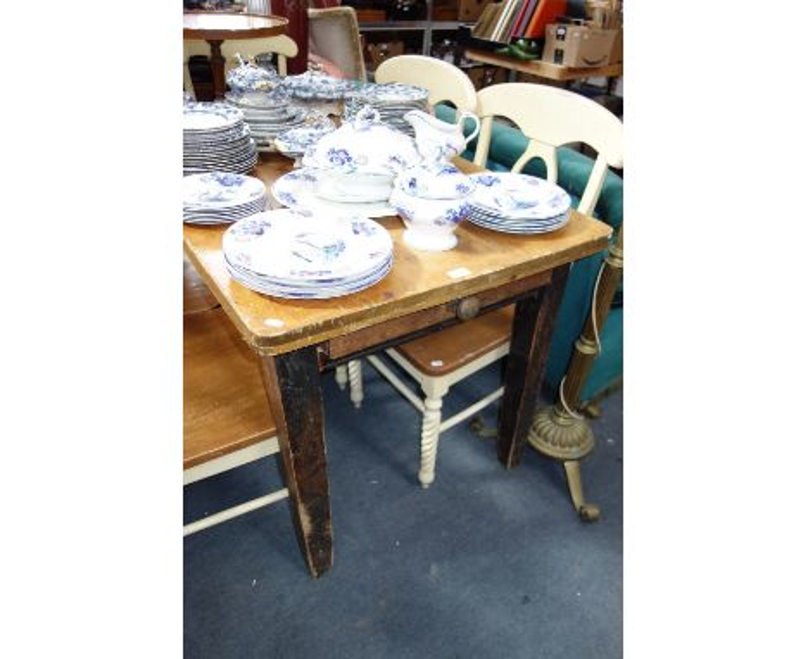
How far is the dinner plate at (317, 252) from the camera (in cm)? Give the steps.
Endpoints: (221, 247), (392, 247)
Actual size ≈ 24.9 cm
Size in the image = 392 - 221 = 171 px
Focal length ≈ 560 px
Depth = focal length × actual size / size in the image = 560 × 24.9 / 171 = 81.5 cm
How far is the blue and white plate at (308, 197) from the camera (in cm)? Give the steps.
Endpoints: (270, 192), (392, 207)
Actual size ≈ 22.2 cm
Size in the image = √((392 - 270)² + (207 - 192)²) = 123 px
Depth = focal length × actual size / size in the image = 560 × 22.2 / 123 = 101.1 cm
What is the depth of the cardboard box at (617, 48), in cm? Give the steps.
Endpoints: (618, 27), (616, 64)
Actual size ≈ 24.4 cm
Size in the image = √((618 - 616)² + (64 - 27)²) = 37 px
Depth = focal length × actual size / size in the image = 560 × 24.4 / 37 = 369.3 cm
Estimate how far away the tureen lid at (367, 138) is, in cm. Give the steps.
Endpoints: (304, 153), (419, 156)
Actual size ≈ 19.5 cm
Size in the image = √((419 - 304)² + (156 - 153)²) = 115 px
Depth = focal length × actual size / size in the image = 560 × 19.5 / 115 = 95.0 cm
